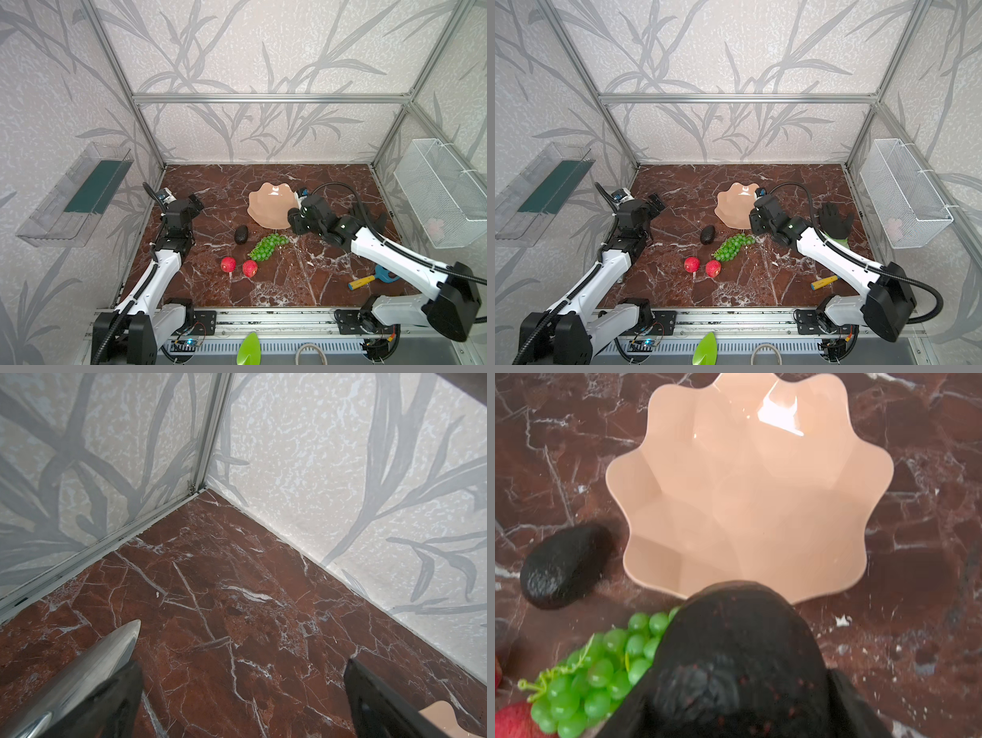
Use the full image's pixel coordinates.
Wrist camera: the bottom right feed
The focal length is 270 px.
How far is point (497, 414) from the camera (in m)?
0.392
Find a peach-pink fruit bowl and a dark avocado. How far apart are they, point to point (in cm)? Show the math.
Peach-pink fruit bowl: pixel (740, 484), depth: about 30.6 cm
Dark avocado: pixel (737, 658), depth: about 6.9 cm
Gap across the image: about 7.6 cm
Depth gap = 30.6 - 6.9 = 23.7 cm
Straight-line distance = sqrt(gap across the image^2 + depth gap^2) = sqrt(7.6^2 + 23.7^2) = 24.9 cm
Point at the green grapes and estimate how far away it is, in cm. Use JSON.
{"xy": [591, 679], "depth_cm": 20.4}
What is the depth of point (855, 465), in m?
0.254
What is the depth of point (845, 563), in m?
0.217
